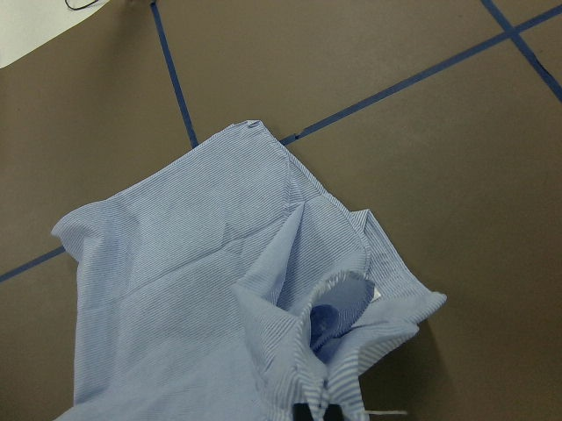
Measured from the camera, the point at (145, 24) is 64.3 cm away.
Measured from the camera, the point at (516, 309) is 36.5 cm away.
Measured from the camera, the point at (457, 268) is 39.0 cm away.
Measured from the camera, the point at (353, 14) is 52.7 cm away.
Measured from the camera, the point at (80, 343) is 48.4 cm away.
Measured from the camera, the point at (459, 342) is 37.0 cm away.
